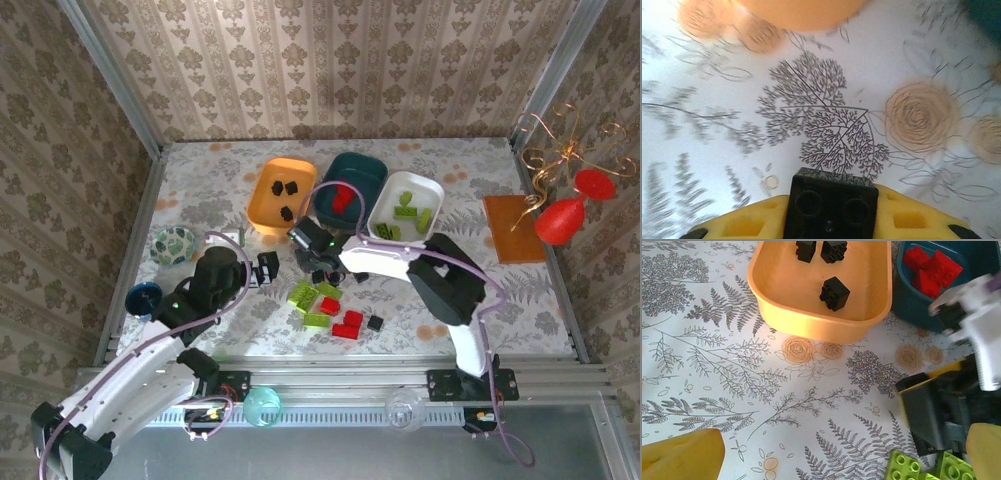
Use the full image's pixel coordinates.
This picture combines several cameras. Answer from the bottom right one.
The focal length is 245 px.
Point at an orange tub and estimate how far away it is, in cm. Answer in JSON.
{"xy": [819, 317], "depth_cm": 24.7}
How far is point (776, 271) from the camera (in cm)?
34.5
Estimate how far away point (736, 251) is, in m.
0.35
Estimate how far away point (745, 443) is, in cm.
23.4
